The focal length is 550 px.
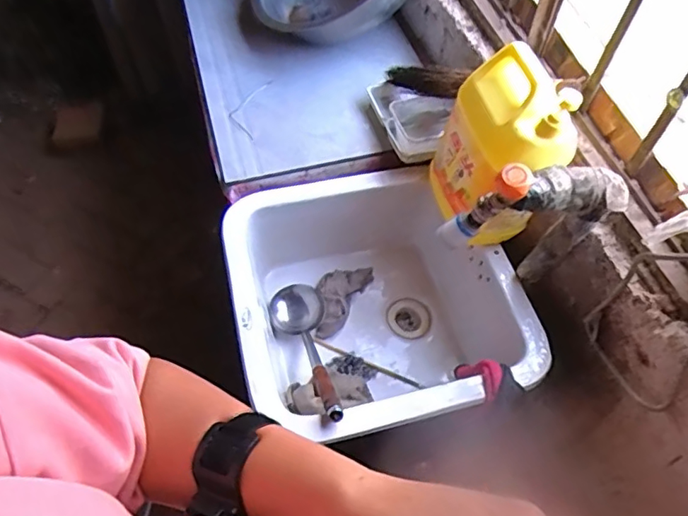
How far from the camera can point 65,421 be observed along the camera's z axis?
266 mm

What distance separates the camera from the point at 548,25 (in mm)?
900

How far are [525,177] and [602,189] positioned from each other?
0.12 meters

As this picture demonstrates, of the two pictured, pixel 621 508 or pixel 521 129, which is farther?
pixel 621 508

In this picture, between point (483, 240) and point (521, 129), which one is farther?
point (483, 240)

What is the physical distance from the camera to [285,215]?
1.00m

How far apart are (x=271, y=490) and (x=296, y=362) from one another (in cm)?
70.8

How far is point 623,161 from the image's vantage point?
2.741ft

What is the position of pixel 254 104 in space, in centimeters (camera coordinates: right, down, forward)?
(-18.3, -31.3, 110.4)

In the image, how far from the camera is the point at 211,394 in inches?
14.08

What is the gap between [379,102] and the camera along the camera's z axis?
1.10 meters

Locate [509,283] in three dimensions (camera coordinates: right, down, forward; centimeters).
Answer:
(27.7, 4.2, 94.0)

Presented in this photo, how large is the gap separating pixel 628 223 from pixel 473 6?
0.52 metres

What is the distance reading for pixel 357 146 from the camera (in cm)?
104.1

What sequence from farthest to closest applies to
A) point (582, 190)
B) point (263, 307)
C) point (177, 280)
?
point (177, 280)
point (263, 307)
point (582, 190)

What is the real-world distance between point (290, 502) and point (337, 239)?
0.83 meters

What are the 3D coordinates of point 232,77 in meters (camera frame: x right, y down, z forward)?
(-0.237, -0.384, 1.150)

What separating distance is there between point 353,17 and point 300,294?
1.767 feet

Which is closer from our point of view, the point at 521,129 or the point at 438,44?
the point at 521,129

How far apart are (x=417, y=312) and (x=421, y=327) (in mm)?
32

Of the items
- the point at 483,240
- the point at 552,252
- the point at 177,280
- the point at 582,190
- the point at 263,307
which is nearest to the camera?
the point at 582,190

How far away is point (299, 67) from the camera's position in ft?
3.79

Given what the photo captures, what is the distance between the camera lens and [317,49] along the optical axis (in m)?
1.14
